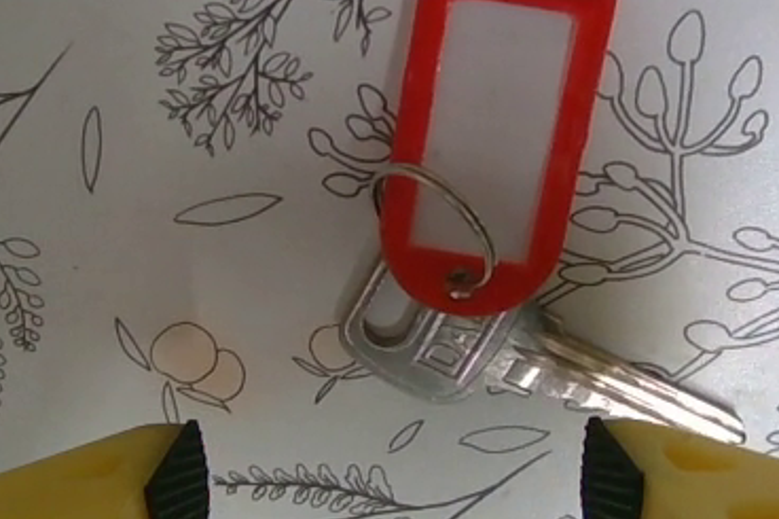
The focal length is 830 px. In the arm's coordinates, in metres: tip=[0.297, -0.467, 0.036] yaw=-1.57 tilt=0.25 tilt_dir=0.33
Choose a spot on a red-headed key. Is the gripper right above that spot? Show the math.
Red-headed key: pixel (545, 26)
Going straight down, the gripper lands at: (404, 389)
Error right in the image: about 0.017 m
Error up in the image: about 0.048 m
Image right, in the arm's axes = (cos(yaw), sin(yaw)) = (cos(-1.57), sin(-1.57)) = (0.001, -1.000)
Image up, in the arm's axes = (-sin(yaw), cos(yaw)) = (1.000, 0.001)
Move = error right * image right + error up * image up = 0.017 * (0.001, -1.000) + 0.048 * (1.000, 0.001) = (0.048, -0.017) m
New position = tip + move = (0.297, -0.467) + (0.048, -0.017) = (0.345, -0.484) m
Length of the move = sqrt(0.048^2 + (-0.017)^2) = 0.051 m
Lined up (within 0.02 m)? 0.051 >= 0.02, so no
